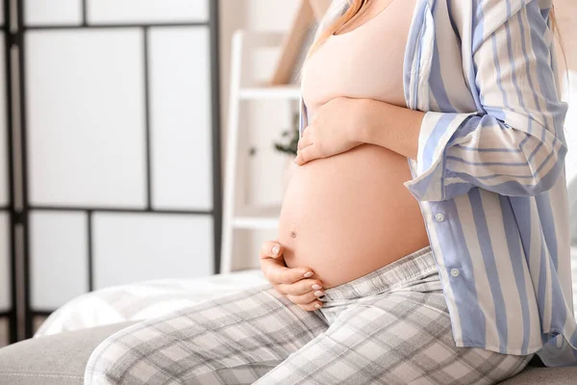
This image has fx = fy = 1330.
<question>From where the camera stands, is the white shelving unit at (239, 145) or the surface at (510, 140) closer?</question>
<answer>the surface at (510, 140)</answer>
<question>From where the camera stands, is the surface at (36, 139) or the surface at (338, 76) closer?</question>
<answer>the surface at (338, 76)</answer>
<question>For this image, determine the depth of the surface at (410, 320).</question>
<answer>about 1.79m</answer>
